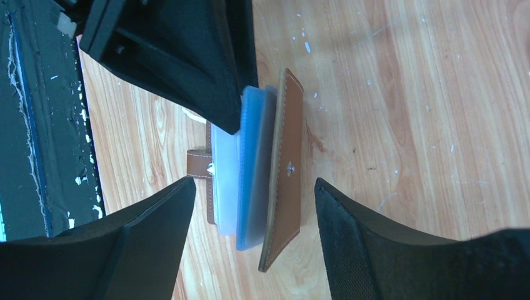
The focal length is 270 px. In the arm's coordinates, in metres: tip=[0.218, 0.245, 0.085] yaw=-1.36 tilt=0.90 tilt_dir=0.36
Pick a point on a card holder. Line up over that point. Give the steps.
Card holder: pixel (269, 212)
Going straight down, the gripper lands at: (252, 183)
Gap right in the image: about 0.011 m
Gap up in the image: about -0.015 m
Image right, in the arm's axes = (cos(yaw), sin(yaw)) = (cos(-1.36), sin(-1.36)) = (0.209, -0.978)
Image up, in the arm's axes = (-sin(yaw), cos(yaw)) = (0.978, 0.209)
Move = gap right * image right + gap up * image up = 0.011 * (0.209, -0.978) + (-0.015) * (0.978, 0.209) = (-0.012, -0.014) m
New position = tip + move = (0.218, 0.245) + (-0.012, -0.014) = (0.206, 0.231) m
Length of the move = sqrt((-0.012)^2 + (-0.014)^2) = 0.018 m
Lined up already (within 0.02 m)? 0.018 < 0.02, so yes
